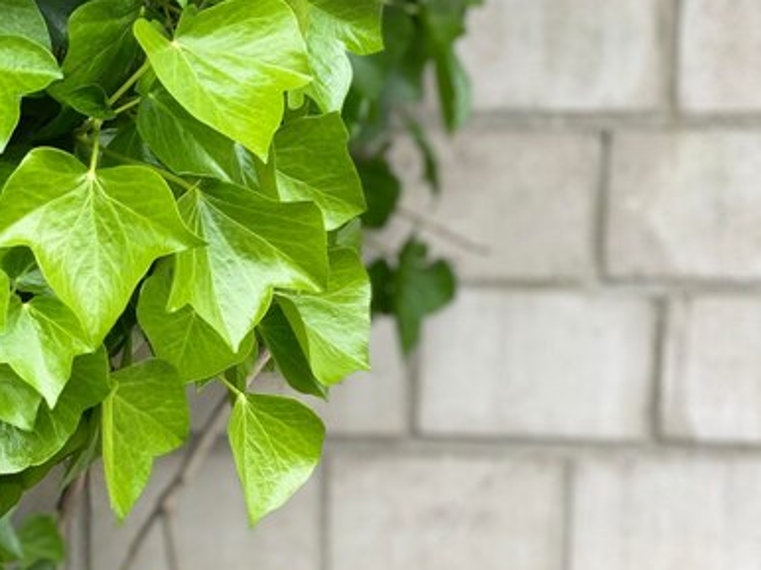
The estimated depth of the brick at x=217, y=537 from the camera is 1.93 m.
